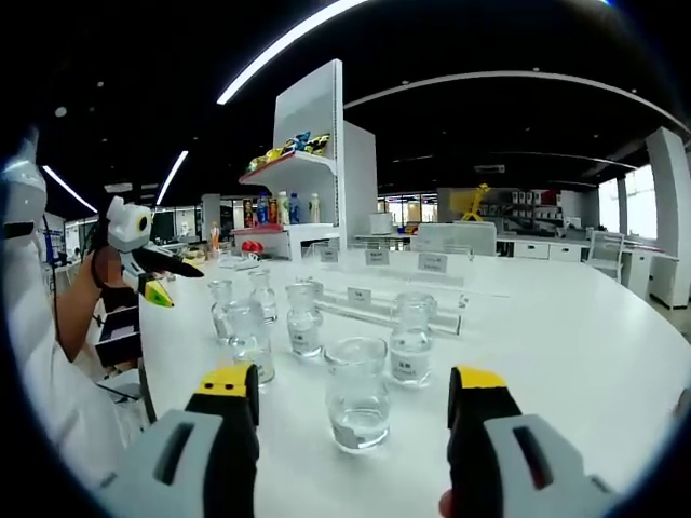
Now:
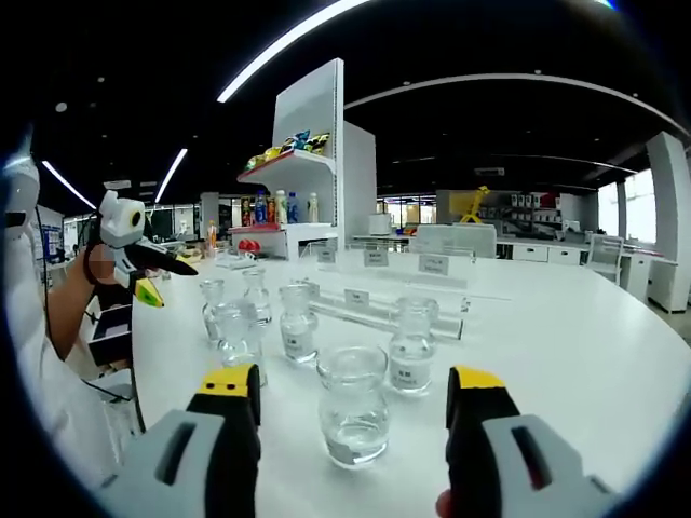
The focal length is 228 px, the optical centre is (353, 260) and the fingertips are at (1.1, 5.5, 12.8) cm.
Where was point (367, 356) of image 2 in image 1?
[369, 346]
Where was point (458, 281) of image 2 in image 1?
[456, 278]
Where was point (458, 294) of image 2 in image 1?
[456, 291]
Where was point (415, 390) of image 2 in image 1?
[414, 381]
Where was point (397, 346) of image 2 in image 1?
[397, 340]
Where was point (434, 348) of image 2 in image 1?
[432, 341]
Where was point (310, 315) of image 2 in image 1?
[315, 312]
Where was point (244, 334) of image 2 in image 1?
[254, 330]
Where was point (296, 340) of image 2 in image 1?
[302, 336]
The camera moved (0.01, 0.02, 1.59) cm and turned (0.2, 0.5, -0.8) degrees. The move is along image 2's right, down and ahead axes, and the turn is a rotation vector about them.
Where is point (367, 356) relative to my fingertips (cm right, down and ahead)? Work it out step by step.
Same point in image 1: (369, 346)
Lens distortion: too large to triangulate
Estimated depth ≈ 11.6 cm
Right of the camera ≈ 0.8 cm
Down from the camera ≈ 5.2 cm
From the fingertips = (right, down, depth) - fingertips = (0.8, 5.2, 11.6) - (1.1, 5.5, 12.8) = (-0.3, -0.3, -1.2) cm
Between the fingers? yes
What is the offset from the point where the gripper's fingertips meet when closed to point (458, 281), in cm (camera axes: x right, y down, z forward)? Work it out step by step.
Same point in image 1: (456, 278)
Lens distortion: small
Without the rotation = (456, 278) rotated by (-0.2, -0.5, 0.8) degrees = (453, 280)
Parallax in x = 453 - 458 = -5 px, too small to triangulate
Estimated depth ≈ 32.8 cm
Right of the camera ≈ 16.3 cm
Down from the camera ≈ 3.2 cm
From the fingertips = (right, down, depth) - fingertips = (16.3, 3.2, 32.8) - (1.1, 5.5, 12.8) = (15.2, -2.3, 20.0) cm
Between the fingers? no
